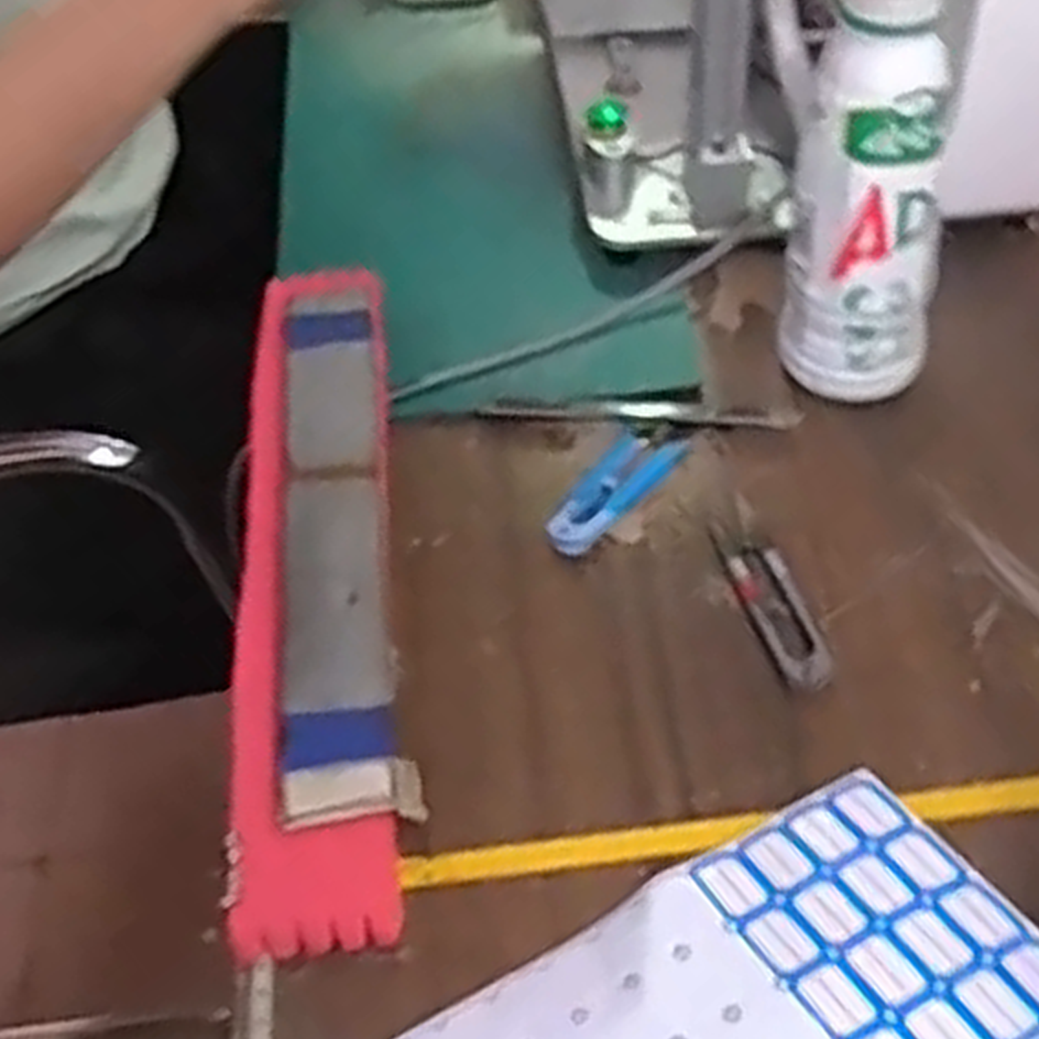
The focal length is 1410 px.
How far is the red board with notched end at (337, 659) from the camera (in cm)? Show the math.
Edges: (319, 270), (319, 957)
Actual span ≈ 28.0 cm
Apparent span = 957 - 270 = 687 px
Depth = focal length × actual span / apparent span = 1410 × 28.0 / 687 = 57.5 cm
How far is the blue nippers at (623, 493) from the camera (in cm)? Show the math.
Edges: (564, 557), (685, 437)
Actual span ≈ 7.4 cm
Apparent span = √((685 - 564)² + (557 - 437)²) = 170 px
Depth = focal length × actual span / apparent span = 1410 × 7.4 / 170 = 61.4 cm
